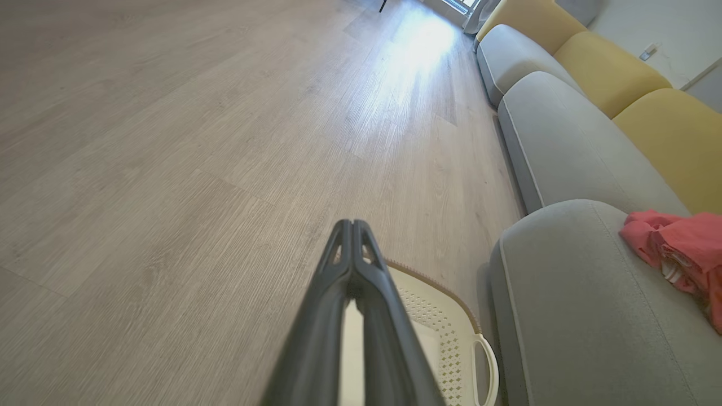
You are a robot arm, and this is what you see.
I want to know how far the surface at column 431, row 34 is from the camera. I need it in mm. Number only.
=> 2389
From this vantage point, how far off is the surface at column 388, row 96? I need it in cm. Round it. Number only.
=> 124
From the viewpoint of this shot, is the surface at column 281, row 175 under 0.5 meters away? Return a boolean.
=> False
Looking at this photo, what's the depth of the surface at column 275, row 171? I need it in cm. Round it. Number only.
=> 69
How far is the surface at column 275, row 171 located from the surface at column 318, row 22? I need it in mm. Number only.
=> 1123
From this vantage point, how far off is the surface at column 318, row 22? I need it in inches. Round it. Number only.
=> 56
